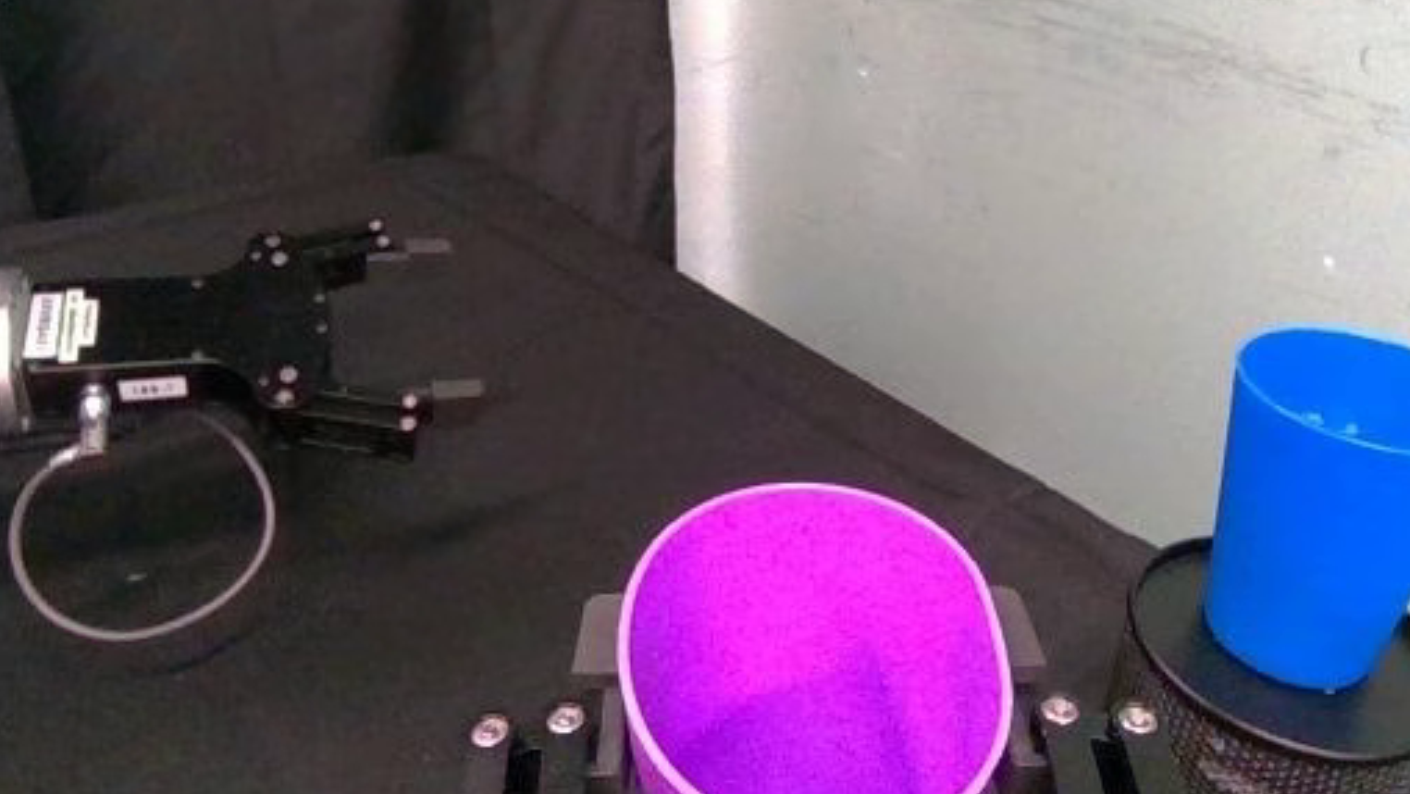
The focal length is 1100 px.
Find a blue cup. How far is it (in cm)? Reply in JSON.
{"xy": [1325, 570], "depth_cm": 26.8}
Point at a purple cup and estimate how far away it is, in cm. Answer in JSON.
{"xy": [814, 659], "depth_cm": 17.0}
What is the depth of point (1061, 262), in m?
0.83
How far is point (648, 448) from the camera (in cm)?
53.9
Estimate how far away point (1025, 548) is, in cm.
48.0
